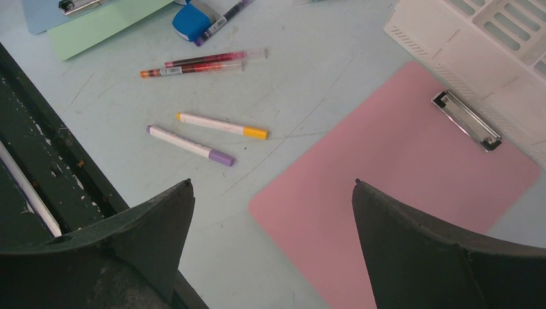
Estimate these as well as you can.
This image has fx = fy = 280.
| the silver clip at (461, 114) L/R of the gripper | Right |
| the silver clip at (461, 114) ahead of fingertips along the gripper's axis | 191 mm |
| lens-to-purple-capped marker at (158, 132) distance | 359 mm |
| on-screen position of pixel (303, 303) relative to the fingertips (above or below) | Below |
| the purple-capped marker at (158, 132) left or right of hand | Left |
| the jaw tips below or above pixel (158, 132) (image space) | Below |
